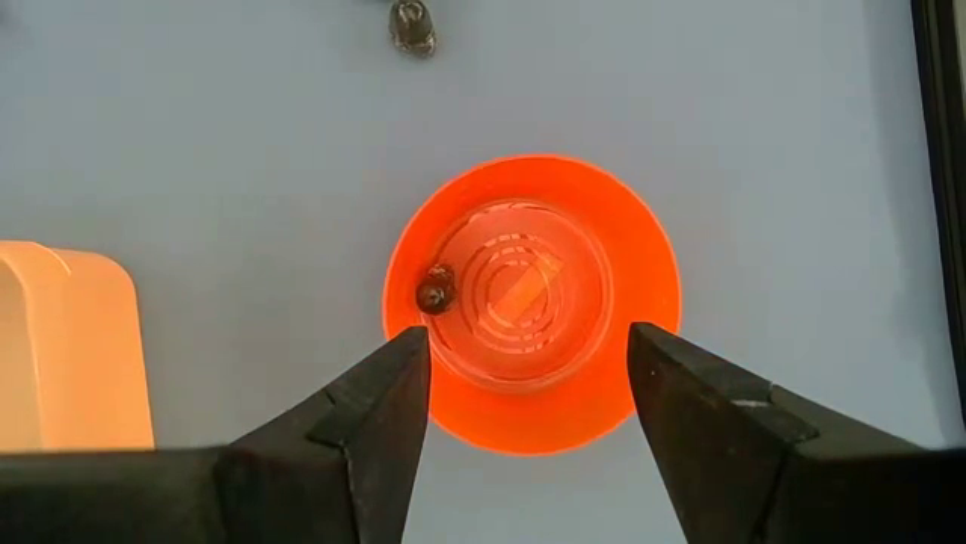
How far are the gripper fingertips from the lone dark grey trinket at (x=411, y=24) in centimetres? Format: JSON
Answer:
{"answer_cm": 16.1}
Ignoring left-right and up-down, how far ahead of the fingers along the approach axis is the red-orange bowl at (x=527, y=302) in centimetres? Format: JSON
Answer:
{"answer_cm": 11.6}
